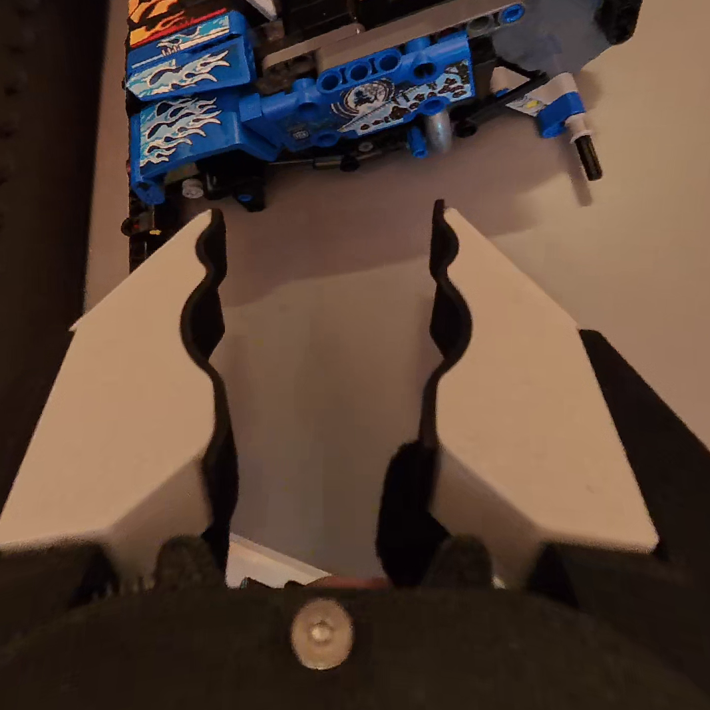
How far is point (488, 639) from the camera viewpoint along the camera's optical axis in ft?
0.181

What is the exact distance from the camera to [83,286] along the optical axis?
20.5 cm

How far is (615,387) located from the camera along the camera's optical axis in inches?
3.34

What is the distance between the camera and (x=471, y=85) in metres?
0.132

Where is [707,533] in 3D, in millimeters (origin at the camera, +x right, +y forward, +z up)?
(40, 68, -19)

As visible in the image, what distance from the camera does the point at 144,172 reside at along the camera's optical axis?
0.143 metres

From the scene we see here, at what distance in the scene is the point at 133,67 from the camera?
140 millimetres

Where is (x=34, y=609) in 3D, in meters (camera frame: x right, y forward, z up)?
(-0.033, 0.058, -0.025)

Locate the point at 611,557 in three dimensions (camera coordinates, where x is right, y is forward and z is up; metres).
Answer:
(0.028, 0.066, -0.021)

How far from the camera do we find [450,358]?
107mm

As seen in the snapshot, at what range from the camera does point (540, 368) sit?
87 millimetres

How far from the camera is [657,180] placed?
0.553 ft
